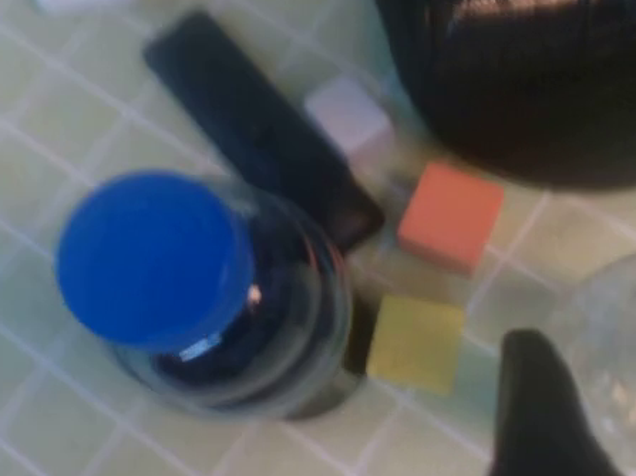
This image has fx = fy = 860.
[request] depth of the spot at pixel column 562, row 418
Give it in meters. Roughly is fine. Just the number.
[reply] 0.09
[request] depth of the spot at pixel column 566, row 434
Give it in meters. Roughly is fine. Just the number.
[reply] 0.09
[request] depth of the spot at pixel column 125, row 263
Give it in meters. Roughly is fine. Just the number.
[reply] 0.19
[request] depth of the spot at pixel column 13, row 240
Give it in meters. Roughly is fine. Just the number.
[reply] 0.44
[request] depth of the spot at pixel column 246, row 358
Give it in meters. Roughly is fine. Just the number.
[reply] 0.23
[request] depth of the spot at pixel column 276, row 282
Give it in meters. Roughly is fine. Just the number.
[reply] 0.22
